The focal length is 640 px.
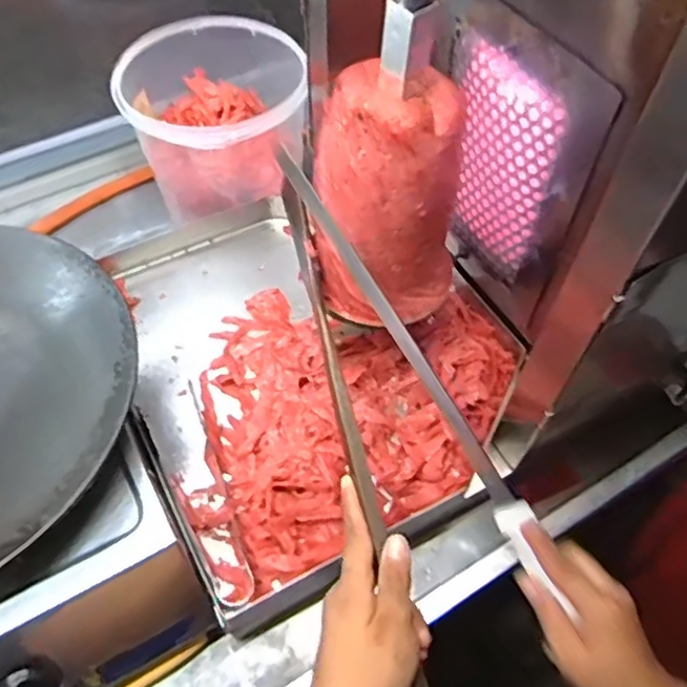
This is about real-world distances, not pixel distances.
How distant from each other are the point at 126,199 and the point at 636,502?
0.750 m

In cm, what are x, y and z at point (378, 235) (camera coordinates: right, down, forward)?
(2.7, -8.2, 48.4)

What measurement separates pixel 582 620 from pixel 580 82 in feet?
1.308

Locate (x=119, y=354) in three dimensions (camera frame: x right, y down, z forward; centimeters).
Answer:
(-17.6, 0.9, 50.1)

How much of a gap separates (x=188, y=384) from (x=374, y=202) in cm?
28.3

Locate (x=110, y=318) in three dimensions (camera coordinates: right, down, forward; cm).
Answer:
(-19.0, -2.0, 51.9)

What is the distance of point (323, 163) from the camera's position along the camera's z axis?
48.3cm

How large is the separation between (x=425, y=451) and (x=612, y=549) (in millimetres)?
394

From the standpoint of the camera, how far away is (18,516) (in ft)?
1.435

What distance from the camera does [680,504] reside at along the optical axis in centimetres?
72.6

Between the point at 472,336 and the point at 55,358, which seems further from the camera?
the point at 472,336

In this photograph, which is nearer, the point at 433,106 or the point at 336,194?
the point at 433,106

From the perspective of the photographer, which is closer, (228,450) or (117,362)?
(117,362)

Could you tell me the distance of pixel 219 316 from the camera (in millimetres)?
686

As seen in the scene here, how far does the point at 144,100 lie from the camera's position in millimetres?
751

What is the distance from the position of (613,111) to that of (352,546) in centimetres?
34.6

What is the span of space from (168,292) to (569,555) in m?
0.479

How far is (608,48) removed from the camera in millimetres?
396

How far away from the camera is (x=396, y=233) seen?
1.581 ft

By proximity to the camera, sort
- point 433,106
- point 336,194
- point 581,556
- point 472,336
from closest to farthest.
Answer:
1. point 433,106
2. point 336,194
3. point 581,556
4. point 472,336

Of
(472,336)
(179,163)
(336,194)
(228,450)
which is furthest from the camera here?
(179,163)

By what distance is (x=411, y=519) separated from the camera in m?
0.552

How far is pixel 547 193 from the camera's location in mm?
493
